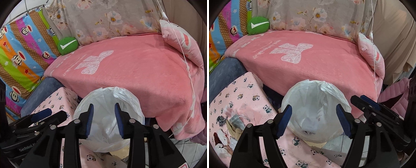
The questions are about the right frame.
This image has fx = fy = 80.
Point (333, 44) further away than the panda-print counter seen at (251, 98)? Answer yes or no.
Yes.
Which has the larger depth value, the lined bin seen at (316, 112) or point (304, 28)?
Point (304, 28).
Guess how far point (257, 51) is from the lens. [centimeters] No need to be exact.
About 40 cm.
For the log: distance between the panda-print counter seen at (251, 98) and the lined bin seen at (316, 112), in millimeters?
About 374 mm.
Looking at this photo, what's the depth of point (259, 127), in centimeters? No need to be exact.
About 7 cm.
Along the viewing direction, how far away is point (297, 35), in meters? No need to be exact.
About 0.65 m.
